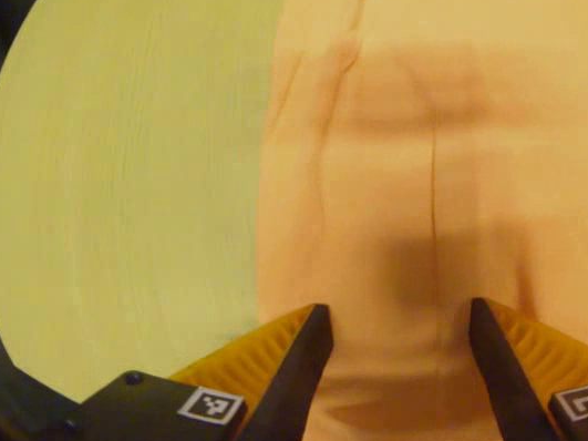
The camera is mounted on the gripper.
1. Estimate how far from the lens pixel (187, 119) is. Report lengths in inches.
7.7in.
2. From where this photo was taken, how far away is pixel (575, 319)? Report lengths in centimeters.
That's 11.6cm.
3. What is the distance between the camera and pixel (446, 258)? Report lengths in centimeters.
That's 14.1cm.
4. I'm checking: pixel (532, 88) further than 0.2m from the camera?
No.
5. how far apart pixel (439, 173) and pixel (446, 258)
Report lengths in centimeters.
approx 4.3cm
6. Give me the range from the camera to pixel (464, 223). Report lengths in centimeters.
I'd estimate 13.8cm.
